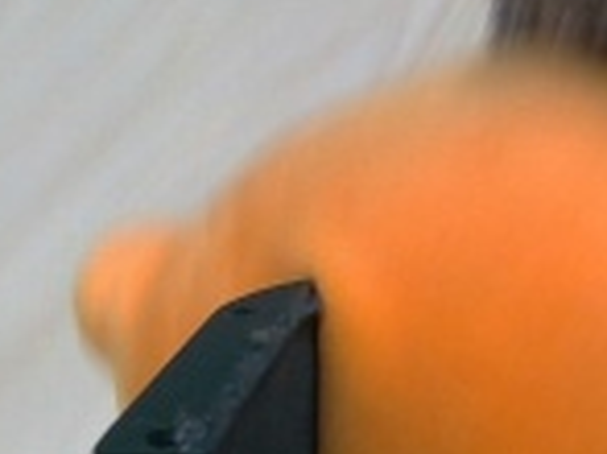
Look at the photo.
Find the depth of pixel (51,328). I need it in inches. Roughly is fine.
9in
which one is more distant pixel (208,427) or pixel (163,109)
pixel (163,109)
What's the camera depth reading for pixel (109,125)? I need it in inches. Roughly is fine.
11in
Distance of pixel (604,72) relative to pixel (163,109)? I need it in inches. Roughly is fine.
7in
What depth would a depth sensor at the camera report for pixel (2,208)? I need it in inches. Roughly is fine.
10in
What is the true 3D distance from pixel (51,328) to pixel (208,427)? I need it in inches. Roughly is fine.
7in
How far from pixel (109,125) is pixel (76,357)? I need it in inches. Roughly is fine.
3in
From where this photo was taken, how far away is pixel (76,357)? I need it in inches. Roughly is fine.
9in
